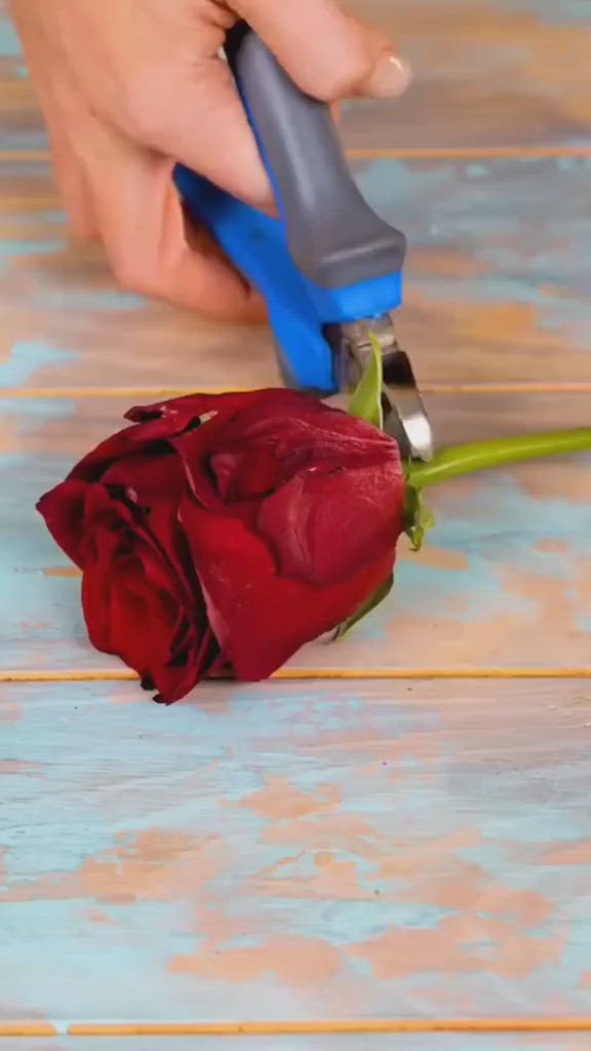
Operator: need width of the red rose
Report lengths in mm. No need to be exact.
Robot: 54
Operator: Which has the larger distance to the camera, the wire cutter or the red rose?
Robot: wire cutter
